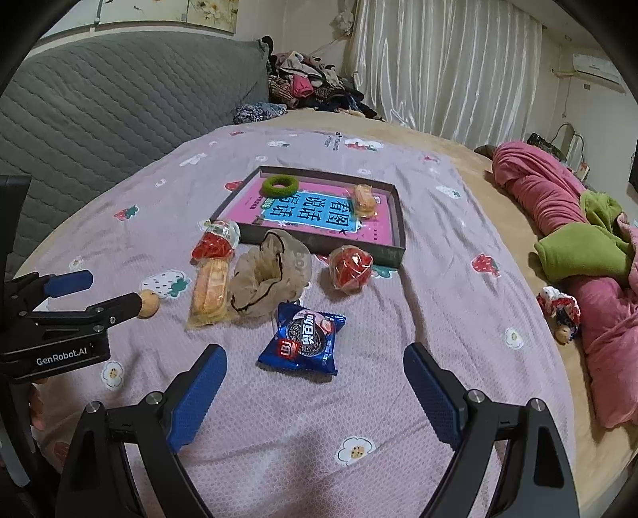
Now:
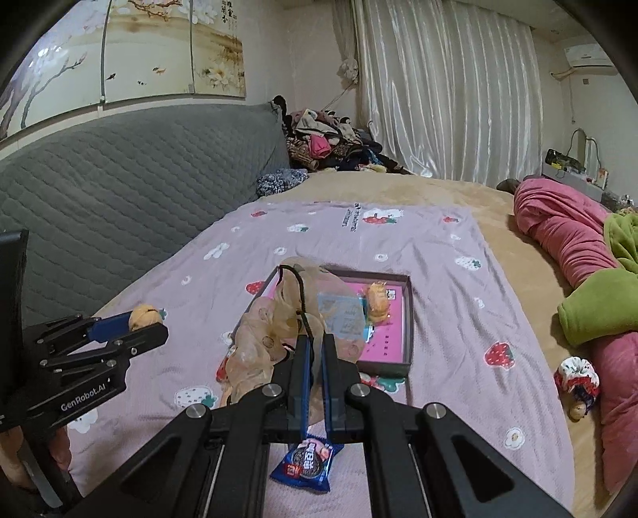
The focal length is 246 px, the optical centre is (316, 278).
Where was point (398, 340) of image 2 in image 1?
[387, 234]
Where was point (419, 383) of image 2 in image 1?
[413, 272]
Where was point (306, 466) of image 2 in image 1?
[305, 342]
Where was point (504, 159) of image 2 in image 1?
[485, 130]
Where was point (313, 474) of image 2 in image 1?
[314, 351]
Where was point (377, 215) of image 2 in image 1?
[358, 143]
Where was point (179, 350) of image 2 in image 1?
[150, 241]
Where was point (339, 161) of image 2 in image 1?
[318, 103]
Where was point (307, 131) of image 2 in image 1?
[291, 71]
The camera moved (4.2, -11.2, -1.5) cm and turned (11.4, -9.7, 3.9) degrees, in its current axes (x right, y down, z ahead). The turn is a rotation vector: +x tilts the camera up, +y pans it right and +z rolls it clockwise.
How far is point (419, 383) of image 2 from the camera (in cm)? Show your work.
In image 1: (413, 272)
Lens distortion: too large to triangulate
Depth ≈ 31.6 cm
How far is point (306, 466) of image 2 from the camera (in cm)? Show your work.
In image 1: (305, 342)
Lens distortion: too large to triangulate
Depth ≈ 21.6 cm
